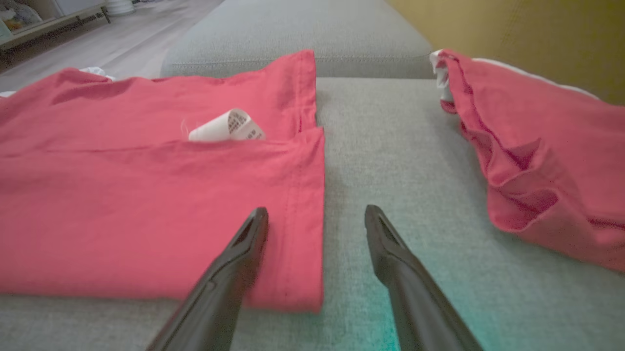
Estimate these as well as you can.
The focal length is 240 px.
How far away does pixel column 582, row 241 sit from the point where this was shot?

9.7cm

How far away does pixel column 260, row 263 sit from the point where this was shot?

9.5cm

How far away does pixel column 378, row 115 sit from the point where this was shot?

19.7cm

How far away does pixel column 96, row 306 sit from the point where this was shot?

9.5cm

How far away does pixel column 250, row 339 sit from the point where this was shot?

8.8cm

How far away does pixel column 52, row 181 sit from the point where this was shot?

13.1cm

